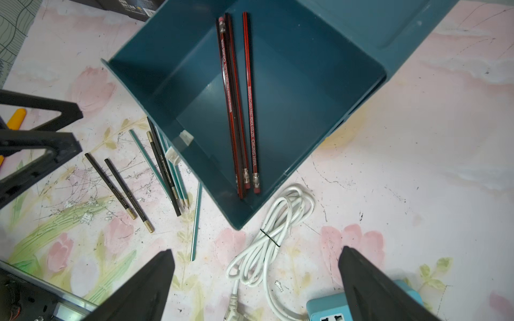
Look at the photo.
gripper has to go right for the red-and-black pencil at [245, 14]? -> No.
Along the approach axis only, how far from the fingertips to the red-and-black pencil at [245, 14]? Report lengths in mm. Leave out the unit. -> 190
